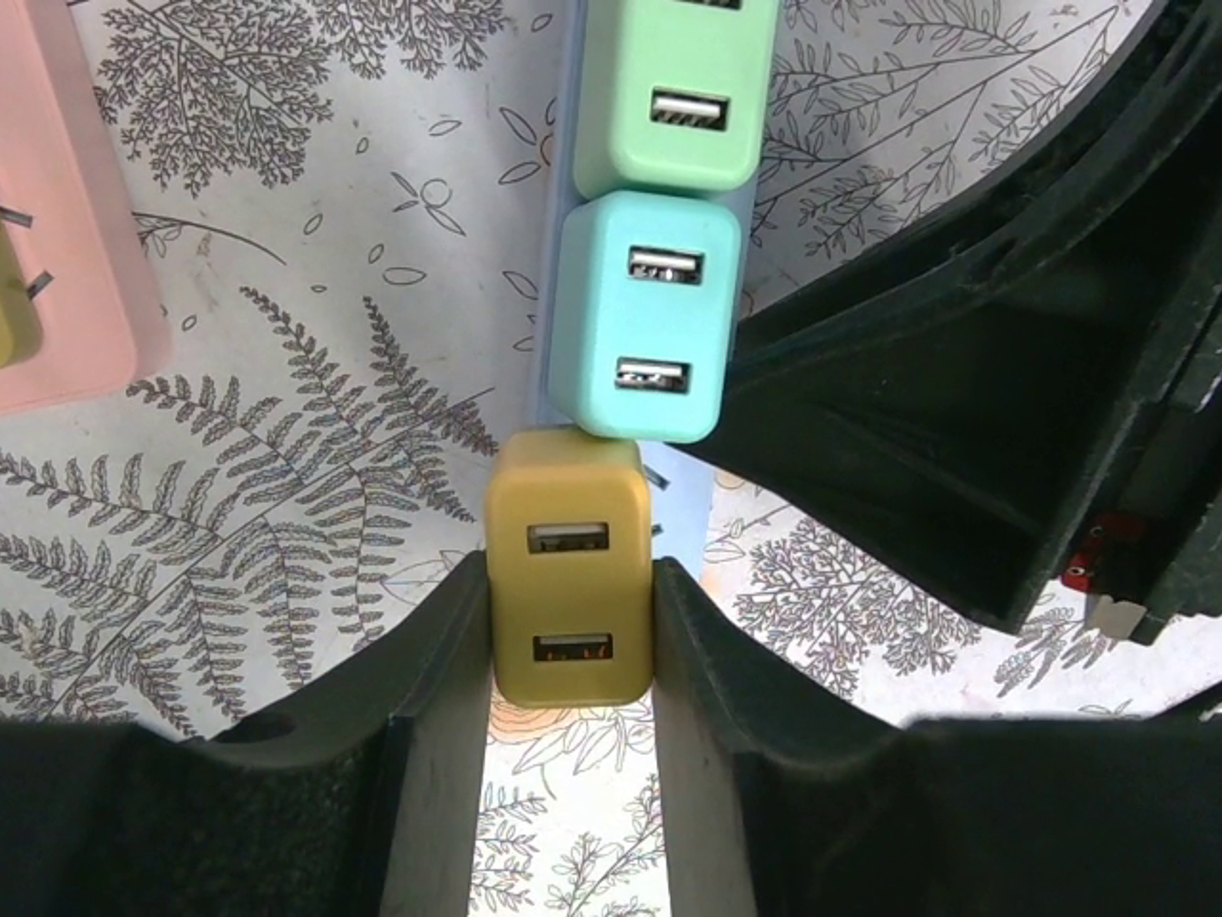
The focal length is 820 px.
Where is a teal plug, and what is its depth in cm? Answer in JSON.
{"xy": [650, 314], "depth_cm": 13.4}
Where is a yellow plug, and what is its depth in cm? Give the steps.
Position in the image: (571, 593)
Opposite edges: (568, 428), (568, 707)
Size in the image = 707 - 428 = 279 px
Physical size ≈ 4.5 cm
Depth = focal length · physical size / size in the image = 820 · 4.5 / 279 = 13.2 cm
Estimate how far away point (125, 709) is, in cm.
21.0
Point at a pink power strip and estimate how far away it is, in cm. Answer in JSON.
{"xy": [42, 249], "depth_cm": 16.0}
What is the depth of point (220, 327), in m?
0.193
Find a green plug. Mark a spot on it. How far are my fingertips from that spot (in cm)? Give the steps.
Where the fingertips would meet: pixel (576, 571), depth ≈ 14.9 cm
Green plug: pixel (673, 96), depth ≈ 12.7 cm
Ahead = object depth - fingertip depth = 12.7 - 14.9 = -2.2 cm
Right of the fingertips ≈ 1.5 cm
Down from the fingertips ≈ -7.6 cm
Straight-line distance = √(ahead² + right² + down²) = √((-2.2)² + 1.5² + (-7.6)²) = 8.1 cm
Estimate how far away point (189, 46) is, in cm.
18.0
